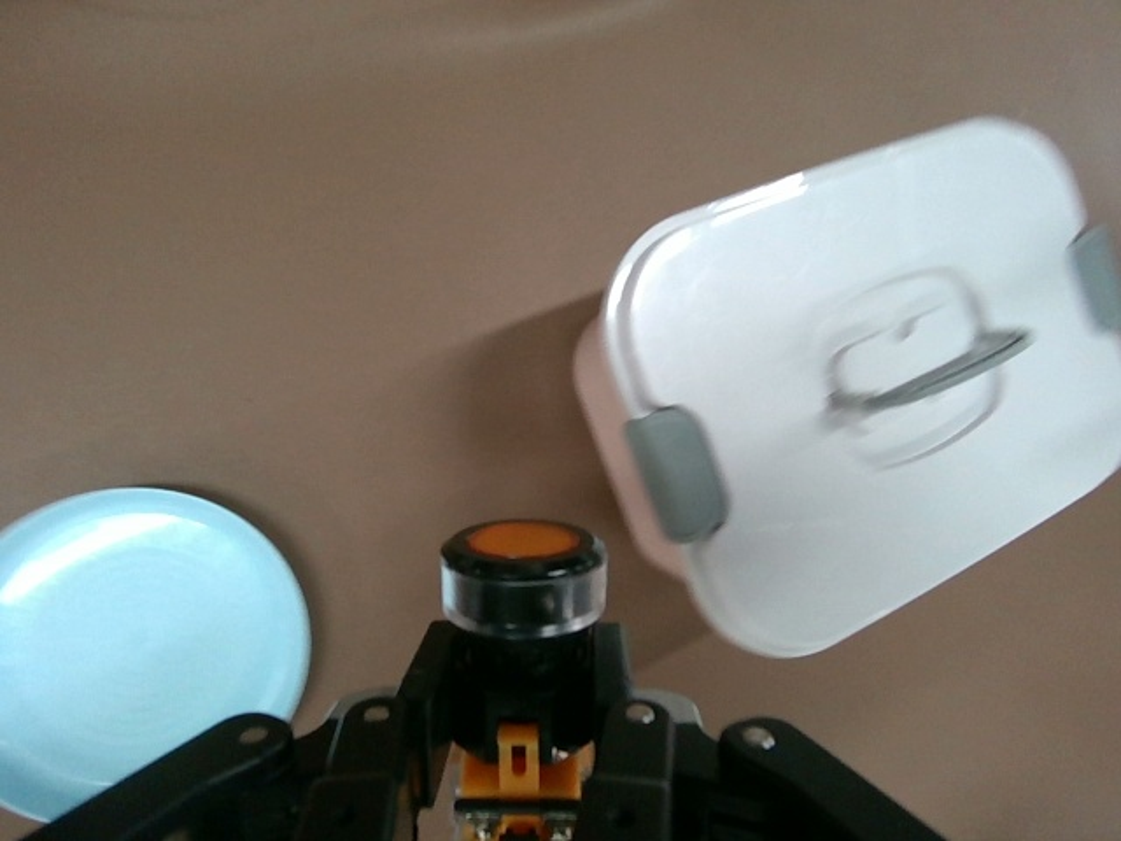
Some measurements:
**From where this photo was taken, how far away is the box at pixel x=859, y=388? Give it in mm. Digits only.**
360

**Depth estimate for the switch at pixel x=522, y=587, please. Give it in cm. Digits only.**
12.9

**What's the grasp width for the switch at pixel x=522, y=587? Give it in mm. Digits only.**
34

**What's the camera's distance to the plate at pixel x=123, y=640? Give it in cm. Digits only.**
38.2

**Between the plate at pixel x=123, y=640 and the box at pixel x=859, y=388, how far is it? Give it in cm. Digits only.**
43.2

